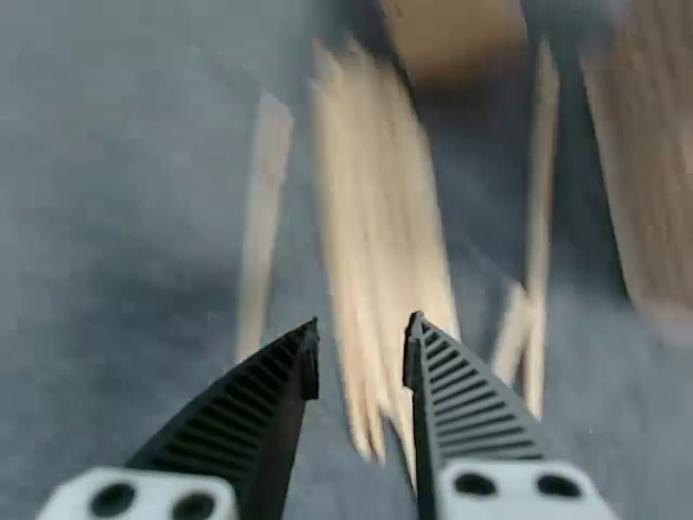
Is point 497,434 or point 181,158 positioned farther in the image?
point 181,158

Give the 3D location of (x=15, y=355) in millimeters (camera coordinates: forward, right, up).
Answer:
(311, -210, -61)

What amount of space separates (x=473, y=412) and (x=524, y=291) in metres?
0.15

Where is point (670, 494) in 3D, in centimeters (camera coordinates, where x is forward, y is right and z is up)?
(20.1, 13.4, -9.7)

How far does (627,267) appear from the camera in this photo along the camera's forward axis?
21.7 cm

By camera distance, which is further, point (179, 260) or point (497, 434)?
point (179, 260)

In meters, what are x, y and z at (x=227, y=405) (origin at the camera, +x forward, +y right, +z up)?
(0.097, -0.024, -0.029)

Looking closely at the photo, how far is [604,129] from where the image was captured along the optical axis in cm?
23.2

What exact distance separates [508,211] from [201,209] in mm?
173

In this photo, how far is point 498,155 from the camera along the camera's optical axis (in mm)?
246

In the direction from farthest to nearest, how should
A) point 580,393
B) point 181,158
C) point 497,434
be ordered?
1. point 181,158
2. point 580,393
3. point 497,434

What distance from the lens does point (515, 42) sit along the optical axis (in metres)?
0.22

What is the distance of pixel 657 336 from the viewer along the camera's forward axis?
0.21 meters

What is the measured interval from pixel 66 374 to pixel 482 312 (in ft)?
0.81

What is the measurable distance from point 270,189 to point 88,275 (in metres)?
0.13

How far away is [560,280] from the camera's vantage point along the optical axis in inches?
8.90

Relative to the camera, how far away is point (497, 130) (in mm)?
248

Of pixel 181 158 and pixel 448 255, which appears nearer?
pixel 448 255

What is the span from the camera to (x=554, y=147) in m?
0.24

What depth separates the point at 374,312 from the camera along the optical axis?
0.25 meters

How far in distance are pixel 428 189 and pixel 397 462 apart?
5.30 inches

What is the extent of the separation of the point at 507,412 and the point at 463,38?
184mm

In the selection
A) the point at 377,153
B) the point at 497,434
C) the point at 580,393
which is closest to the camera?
the point at 497,434
